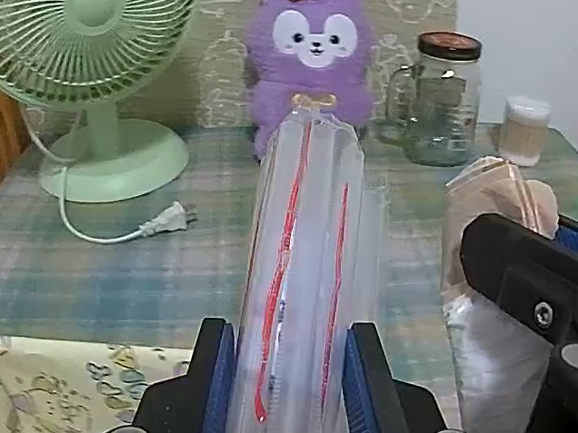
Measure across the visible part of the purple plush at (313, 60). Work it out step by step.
Real size: about 12.9 cm
Edges: (251, 62), (368, 59)
Apparent size = sqrt((368 - 251)^2 + (62 - 59)^2) = 117 px
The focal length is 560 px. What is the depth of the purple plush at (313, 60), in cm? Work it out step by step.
Depth = focal length * real size / apparent size = 560 * 12.9 / 117 = 61.7 cm
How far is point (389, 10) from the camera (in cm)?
64.8
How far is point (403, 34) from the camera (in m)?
0.663
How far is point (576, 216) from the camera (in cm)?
52.7
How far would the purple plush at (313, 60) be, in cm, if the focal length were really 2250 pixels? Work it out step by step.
Depth = focal length * real size / apparent size = 2250 * 12.9 / 117 = 248.1 cm
